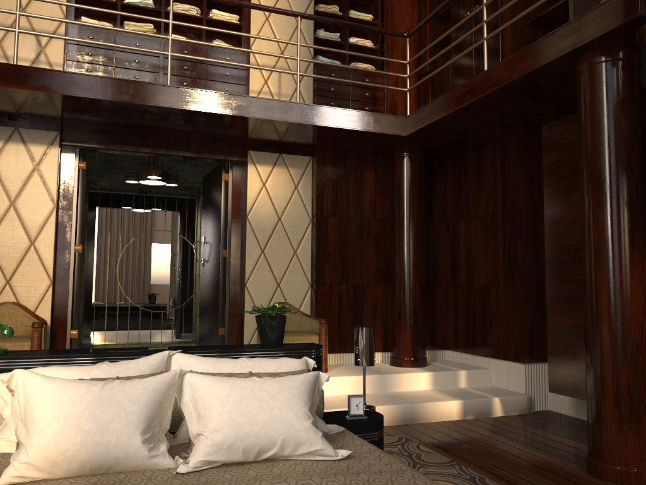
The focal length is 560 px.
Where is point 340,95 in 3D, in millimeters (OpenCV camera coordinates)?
(171, -1396, 5325)

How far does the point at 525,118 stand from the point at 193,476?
3.50 metres

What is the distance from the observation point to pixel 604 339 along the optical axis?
283 cm

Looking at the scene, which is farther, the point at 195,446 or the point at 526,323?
the point at 526,323

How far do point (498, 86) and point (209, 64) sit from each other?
2580 mm

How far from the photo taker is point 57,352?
7.70ft

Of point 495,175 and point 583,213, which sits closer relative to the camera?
point 583,213

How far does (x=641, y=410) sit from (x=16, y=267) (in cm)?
417

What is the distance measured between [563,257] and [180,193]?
4415 mm

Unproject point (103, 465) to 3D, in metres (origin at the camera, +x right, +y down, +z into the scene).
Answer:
(-0.63, 0.64, 1.61)

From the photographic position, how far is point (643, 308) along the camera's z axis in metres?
2.80

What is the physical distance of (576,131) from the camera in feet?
11.6

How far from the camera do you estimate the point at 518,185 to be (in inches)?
177

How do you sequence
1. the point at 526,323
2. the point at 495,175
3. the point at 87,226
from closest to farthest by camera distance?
the point at 526,323 < the point at 495,175 < the point at 87,226

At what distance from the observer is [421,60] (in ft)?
18.3

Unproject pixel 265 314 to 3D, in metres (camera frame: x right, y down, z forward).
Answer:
(-0.28, 0.34, 2.68)

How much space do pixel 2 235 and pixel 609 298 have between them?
4.08 metres

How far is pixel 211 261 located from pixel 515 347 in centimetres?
274

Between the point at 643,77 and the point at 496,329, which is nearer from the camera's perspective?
the point at 643,77

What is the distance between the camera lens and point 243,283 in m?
4.87

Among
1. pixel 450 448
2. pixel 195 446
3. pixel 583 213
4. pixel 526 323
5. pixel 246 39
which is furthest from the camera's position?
pixel 246 39

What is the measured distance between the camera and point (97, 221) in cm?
621

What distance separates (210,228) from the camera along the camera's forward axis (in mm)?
5287
